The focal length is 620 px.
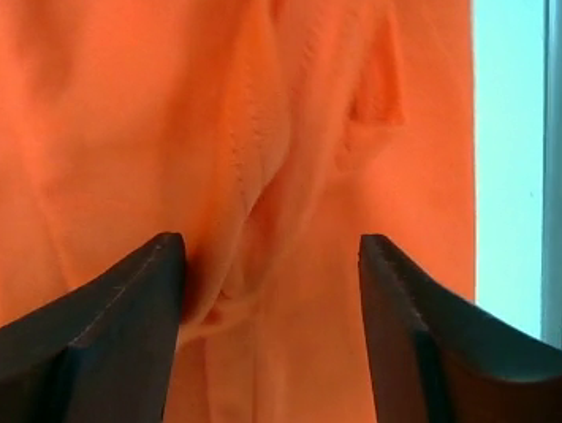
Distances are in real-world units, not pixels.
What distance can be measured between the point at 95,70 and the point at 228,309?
0.07 meters

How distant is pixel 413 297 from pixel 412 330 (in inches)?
0.54

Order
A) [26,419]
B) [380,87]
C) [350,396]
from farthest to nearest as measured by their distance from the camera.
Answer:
[350,396], [380,87], [26,419]

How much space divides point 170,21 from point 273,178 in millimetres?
49

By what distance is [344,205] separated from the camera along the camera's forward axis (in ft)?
0.59

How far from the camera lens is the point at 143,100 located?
15.9cm

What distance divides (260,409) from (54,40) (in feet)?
0.39

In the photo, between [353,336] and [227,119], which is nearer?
[227,119]

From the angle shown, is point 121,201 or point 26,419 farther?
point 121,201

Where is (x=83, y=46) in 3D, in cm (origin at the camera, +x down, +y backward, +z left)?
(-4.1, -15.3, 4.9)

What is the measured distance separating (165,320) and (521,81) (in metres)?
0.14

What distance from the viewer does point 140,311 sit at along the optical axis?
0.366ft

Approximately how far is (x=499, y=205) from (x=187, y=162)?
4.36 inches

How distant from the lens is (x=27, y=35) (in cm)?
15.1

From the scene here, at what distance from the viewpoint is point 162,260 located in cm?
13.0

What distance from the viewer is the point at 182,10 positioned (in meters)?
0.16

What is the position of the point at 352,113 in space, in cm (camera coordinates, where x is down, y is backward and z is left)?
(-2.8, -17.2, -2.0)

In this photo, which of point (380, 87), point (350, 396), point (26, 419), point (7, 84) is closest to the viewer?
point (26, 419)

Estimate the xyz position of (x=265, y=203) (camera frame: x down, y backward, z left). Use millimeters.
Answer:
(-2, -169, 4)

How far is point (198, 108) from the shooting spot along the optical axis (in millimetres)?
163

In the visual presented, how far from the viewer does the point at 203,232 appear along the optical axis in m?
0.17

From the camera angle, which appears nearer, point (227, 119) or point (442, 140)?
point (227, 119)

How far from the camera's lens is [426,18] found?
177 millimetres
